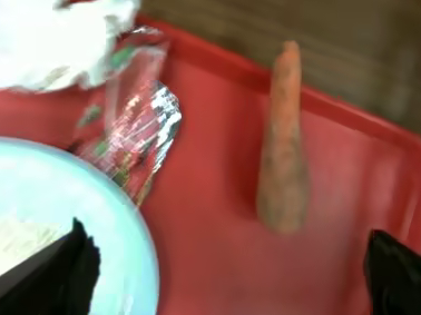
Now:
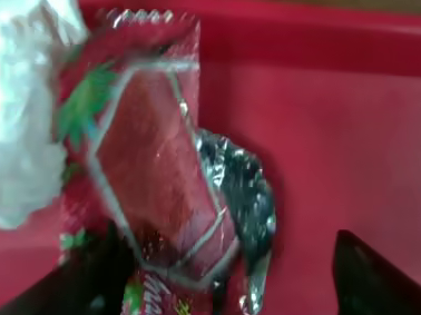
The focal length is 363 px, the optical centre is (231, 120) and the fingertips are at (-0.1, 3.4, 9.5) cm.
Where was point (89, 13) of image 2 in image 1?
[135, 23]
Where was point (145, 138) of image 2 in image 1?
[139, 76]
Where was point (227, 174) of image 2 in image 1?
[164, 101]
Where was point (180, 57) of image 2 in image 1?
[158, 49]
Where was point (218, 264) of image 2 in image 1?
[146, 140]
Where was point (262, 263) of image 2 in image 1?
[167, 144]
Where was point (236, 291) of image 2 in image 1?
[155, 154]
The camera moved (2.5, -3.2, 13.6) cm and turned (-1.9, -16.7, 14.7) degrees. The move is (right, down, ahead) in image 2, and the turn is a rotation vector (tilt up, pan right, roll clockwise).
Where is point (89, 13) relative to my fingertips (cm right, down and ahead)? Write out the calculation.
Match in image 1: (135, 23)
Lens distortion: small
Without the rotation = (135, 23) rotated by (1.9, 16.7, -14.7) degrees = (219, 28)
Shift in x = 219 - 89 = 130 px
Pixels from centre = 219 - 231 = -12 px
Depth = (focal length * move right - pixels from centre * move ahead) / shift = (363 * 2.5 - (-12) * 13.6) / 130 = (907.5 - (-163.2)) / 130 = 1070.7 / 130 = 8.2 cm
Right of the camera = (x - centre x) * depth / focal length = (89 - 231) * 8.2 / 363 = -3.2 cm
Down from the camera = (y - centre y) * depth / focal length = (13 - 120) * 8.2 / 363 = -2.4 cm
From the fingertips = (right, down, depth) - fingertips = (-3.2, -2.4, 8.2) - (-0.1, 3.4, 9.5) = (-3.1, -5.8, -1.3) cm
Would the fingertips close on that exact spot? no
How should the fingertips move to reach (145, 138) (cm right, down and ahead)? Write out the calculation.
Match in image 1: (139, 76)
Lens distortion: small
Without the rotation = (139, 76) rotated by (1.9, 16.7, -14.7) degrees = (236, 76)
Shift in x = 236 - 145 = 91 px
Pixels from centre = 236 - 231 = 5 px
Depth = (focal length * move right - pixels from centre * move ahead) / shift = (363 * 2.5 - 5 * 13.6) / 91 = (907.5 - 68) / 91 = 839.5 / 91 = 9.2 cm
Right of the camera = (x - centre x) * depth / focal length = (145 - 231) * 9.2 / 363 = -2.2 cm
Down from the camera = (y - centre y) * depth / focal length = (138 - 120) * 9.2 / 363 = 0.5 cm
From the fingertips = (right, down, depth) - fingertips = (-2.2, 0.5, 9.2) - (-0.1, 3.4, 9.5) = (-2.1, -2.9, -0.3) cm
Would the fingertips close on that exact spot? no
